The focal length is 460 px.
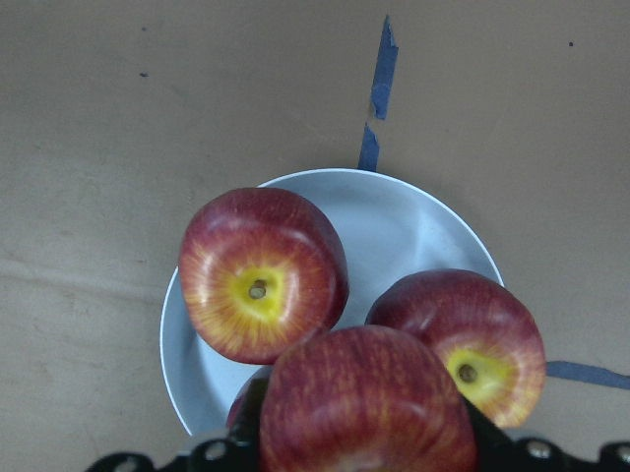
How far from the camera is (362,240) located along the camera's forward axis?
24.1 centimetres

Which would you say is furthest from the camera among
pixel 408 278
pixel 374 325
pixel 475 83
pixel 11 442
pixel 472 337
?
pixel 11 442

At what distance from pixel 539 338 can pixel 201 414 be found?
0.171m

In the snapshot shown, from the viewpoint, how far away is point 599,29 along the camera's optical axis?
9.06 inches

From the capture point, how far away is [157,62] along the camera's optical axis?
0.239 meters

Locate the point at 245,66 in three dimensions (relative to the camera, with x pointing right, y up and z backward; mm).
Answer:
(-37, 89, -237)

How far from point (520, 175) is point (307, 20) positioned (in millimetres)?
137

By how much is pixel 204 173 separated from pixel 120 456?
0.162 m

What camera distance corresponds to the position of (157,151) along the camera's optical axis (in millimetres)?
243

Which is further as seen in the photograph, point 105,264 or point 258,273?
point 105,264

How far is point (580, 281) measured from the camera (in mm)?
245

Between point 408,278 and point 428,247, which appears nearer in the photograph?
point 408,278

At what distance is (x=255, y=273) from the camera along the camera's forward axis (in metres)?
0.179

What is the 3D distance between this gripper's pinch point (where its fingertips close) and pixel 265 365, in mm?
43

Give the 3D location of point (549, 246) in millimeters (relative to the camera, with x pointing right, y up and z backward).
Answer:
(124, -5, -243)

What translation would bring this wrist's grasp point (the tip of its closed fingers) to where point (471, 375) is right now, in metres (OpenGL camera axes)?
(0.049, 0.003, -0.020)

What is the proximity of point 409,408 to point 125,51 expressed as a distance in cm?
22.6

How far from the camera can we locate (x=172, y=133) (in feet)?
0.794

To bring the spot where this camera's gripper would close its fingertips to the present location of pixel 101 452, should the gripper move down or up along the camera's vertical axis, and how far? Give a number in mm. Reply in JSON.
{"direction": "down", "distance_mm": 67}

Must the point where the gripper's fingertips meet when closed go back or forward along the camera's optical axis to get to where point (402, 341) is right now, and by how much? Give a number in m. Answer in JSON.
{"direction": "back", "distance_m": 0.032}

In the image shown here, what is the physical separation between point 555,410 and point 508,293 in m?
0.111

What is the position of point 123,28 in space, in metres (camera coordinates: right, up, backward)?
(-0.100, 0.109, -0.237)

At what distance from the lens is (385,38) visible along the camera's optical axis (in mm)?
234

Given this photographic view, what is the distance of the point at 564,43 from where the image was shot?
23.2cm

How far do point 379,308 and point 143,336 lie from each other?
13.6 centimetres

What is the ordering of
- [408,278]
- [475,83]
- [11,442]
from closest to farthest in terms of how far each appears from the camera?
[408,278], [475,83], [11,442]
